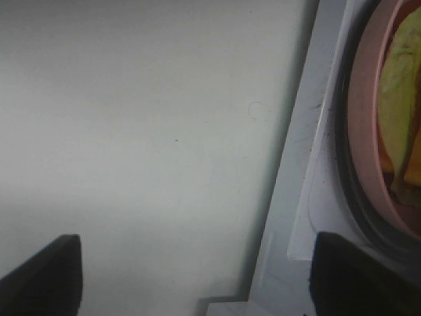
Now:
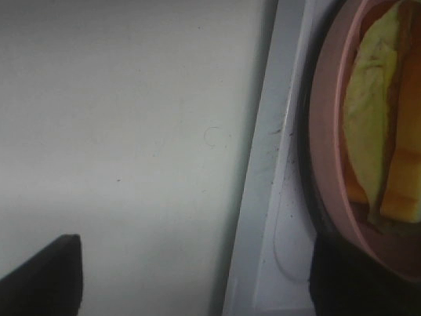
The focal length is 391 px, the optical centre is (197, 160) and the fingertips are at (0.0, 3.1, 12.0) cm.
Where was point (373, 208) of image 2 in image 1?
[397, 176]
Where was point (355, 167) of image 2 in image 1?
[385, 140]
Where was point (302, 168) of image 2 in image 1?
[336, 140]
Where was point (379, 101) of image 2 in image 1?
[408, 84]
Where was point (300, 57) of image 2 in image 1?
[341, 42]
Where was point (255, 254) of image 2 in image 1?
[292, 211]
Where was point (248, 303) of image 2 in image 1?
[284, 252]
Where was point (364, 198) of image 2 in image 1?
[390, 168]
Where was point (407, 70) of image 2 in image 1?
out of view
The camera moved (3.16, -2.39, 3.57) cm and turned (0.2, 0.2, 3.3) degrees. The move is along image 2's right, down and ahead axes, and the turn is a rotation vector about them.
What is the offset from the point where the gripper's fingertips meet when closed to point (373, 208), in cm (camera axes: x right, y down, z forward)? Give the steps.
Same point in image 1: (397, 176)
Lens distortion: small
With the camera's turn undone = (397, 176) rotated by (-0.2, -0.2, -3.3) degrees = (396, 166)
Disparity in y = 166 - 208 = -42 px
Pixels from centre = 166 - 160 = 6 px
Depth = (focal length · move down - pixels from centre · move ahead) / disparity = (391 · (-2.39) - 6 · 3.57) / (-42) = (-934.49 - 21.42) / (-42) = -955.91 / (-42) = 22.8 cm
Right of the camera = (x - centre x) · depth / focal length = (373 - 197) · 22.8 / 391 = 10.3 cm
Down from the camera = (y - centre y) · depth / focal length = (208 - 160) · 22.8 / 391 = 2.8 cm
From the fingertips = (right, down, depth) - fingertips = (10.3, 2.8, 22.8) - (0.0, 3.1, 12.0) = (10.3, -0.3, 10.8) cm
If I closed now, would that point be between the fingertips? no
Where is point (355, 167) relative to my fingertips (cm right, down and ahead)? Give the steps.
Same point in image 1: (385, 140)
Lens distortion: small
With the camera's turn undone = (385, 140) rotated by (-0.2, -0.2, -3.3) degrees = (382, 131)
Disparity in y = 131 - 167 = -36 px
Pixels from centre = 131 - 160 = -29 px
Depth = (focal length · move down - pixels from centre · move ahead) / disparity = (391 · (-2.39) - (-29) · 3.57) / (-36) = (-934.49 - (-103.53)) / (-36) = -830.96 / (-36) = 23.1 cm
Right of the camera = (x - centre x) · depth / focal length = (355 - 197) · 23.1 / 391 = 9.3 cm
Down from the camera = (y - centre y) · depth / focal length = (167 - 160) · 23.1 / 391 = 0.4 cm
From the fingertips = (right, down, depth) - fingertips = (9.3, 0.4, 23.1) - (0.0, 3.1, 12.0) = (9.3, -2.7, 11.1) cm
If I closed now, would that point be between the fingertips? no
